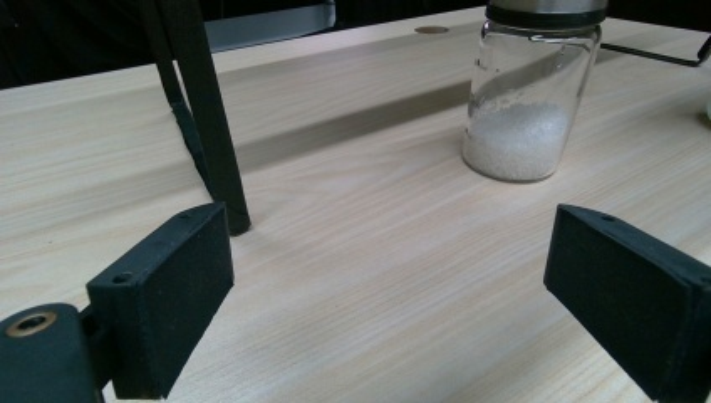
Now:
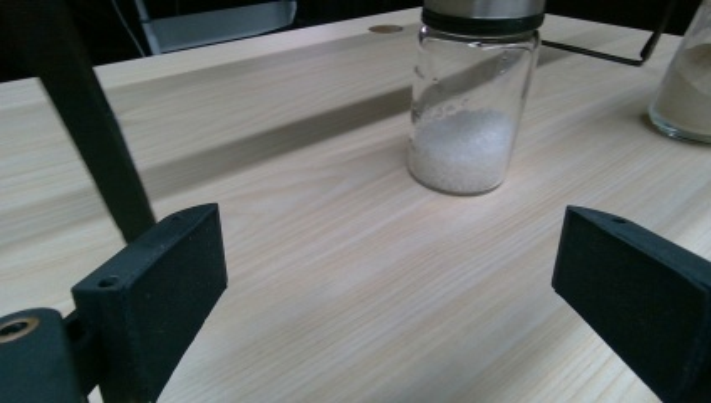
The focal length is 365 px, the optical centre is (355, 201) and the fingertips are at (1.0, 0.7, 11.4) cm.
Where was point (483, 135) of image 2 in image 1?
[539, 125]
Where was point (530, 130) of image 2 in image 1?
[583, 125]
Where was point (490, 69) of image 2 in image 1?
[547, 65]
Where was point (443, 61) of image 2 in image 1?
[504, 55]
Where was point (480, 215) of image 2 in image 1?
[533, 201]
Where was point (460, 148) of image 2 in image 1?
[516, 137]
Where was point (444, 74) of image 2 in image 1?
[503, 68]
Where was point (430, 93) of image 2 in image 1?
[488, 86]
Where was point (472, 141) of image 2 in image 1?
[527, 131]
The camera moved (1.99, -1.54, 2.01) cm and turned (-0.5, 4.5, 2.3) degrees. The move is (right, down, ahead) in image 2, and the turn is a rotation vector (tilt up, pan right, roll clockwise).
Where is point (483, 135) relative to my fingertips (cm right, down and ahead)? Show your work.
Match in image 1: (539, 125)
Lens distortion: small
With the camera's turn undone = (539, 125) rotated by (0.5, -4.5, -2.3) degrees = (502, 118)
Parallax in x = 502 − 483 = 19 px
Pixels from centre = 502 − 355 = 147 px
Depth = (focal length × move right − pixels from centre × move ahead) ÷ parallax = (365 × 1.99 − 147 × 2.01) ÷ 19 = (726.35 − 295.47) ÷ 19 = 430.88 ÷ 19 = 22.7 cm
Right of the camera = (x − centre x) × depth ÷ focal length = (483 − 355) × 22.7 ÷ 365 = 8.0 cm
Down from the camera = (y − centre y) × depth ÷ focal length = (135 − 201) × 22.7 ÷ 365 = -4.1 cm
From the fingertips = (right, down, depth) − fingertips = (8.0, -4.1, 22.7) − (1.0, 0.7, 11.4) = (7.0, -4.8, 11.3) cm
Between the fingers? no
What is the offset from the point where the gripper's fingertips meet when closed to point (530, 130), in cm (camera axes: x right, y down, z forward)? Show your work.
Match in image 1: (583, 125)
Lens distortion: small
With the camera's turn undone = (583, 125) rotated by (0.5, -4.5, -2.3) degrees = (542, 117)
Parallax in y = 117 − 130 = -13 px
Pixels from centre = 117 − 201 = -84 px
Depth = (focal length × move down − pixels from centre × move ahead) ÷ parallax = (365 × (-1.54) − (-84) × 2.01) ÷ (-13) = (-562.1 − (-168.84)) ÷ (-13) = -393.26 ÷ (-13) = 30.3 cm
Right of the camera ≈ 14.6 cm
Down from the camera ≈ -6.0 cm
From the fingertips = (right, down, depth) − fingertips = (14.6, -6.0, 30.3) − (1.0, 0.7, 11.4) = (13.6, -6.7, 18.9) cm
Between the fingers? no
